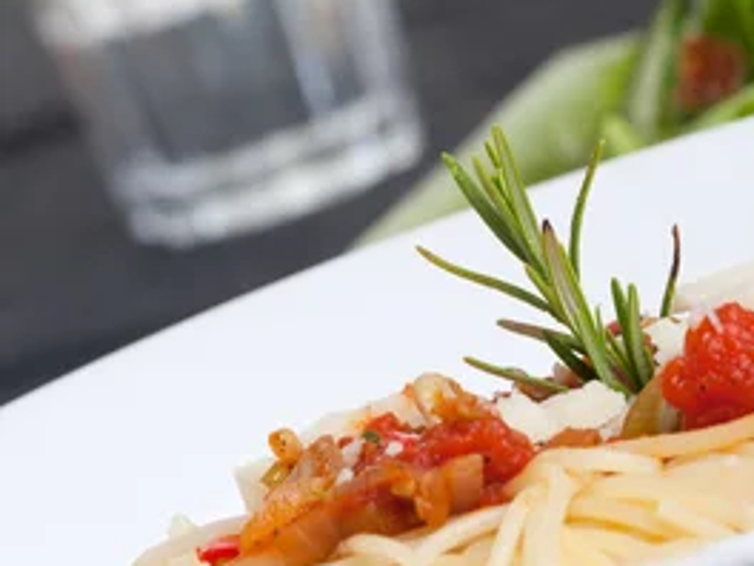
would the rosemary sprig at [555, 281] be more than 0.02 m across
Yes
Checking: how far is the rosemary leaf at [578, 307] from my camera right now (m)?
Around 0.741 m
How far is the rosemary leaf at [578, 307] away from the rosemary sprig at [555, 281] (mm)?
Around 9 mm
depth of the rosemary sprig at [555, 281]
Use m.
Around 0.748 m
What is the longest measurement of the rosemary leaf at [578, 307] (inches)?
Around 1.1 in
